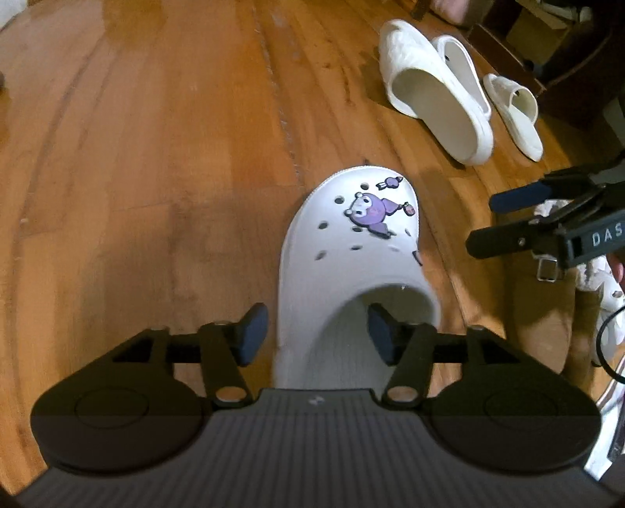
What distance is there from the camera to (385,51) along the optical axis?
35.6 centimetres

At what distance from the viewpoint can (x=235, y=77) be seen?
361 mm

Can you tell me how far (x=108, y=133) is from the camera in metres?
0.279

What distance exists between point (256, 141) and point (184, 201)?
0.110m

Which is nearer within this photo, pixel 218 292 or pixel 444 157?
pixel 218 292

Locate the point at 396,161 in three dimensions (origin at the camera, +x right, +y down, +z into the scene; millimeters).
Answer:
(98, -113, 355)

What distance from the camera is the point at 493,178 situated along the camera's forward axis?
40.3cm

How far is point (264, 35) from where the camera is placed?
1.419 feet

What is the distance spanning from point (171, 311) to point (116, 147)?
218 mm

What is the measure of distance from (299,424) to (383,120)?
411mm

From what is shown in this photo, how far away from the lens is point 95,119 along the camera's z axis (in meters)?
0.284

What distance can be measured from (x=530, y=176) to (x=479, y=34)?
0.607 m

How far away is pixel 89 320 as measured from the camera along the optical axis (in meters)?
0.198

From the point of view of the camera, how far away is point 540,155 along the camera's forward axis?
0.459m

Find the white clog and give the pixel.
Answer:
(347, 249)

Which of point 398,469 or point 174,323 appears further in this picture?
point 174,323

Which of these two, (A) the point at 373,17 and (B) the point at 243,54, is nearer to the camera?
(B) the point at 243,54

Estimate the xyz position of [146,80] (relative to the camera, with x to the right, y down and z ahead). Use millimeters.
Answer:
(-264, -258, 330)
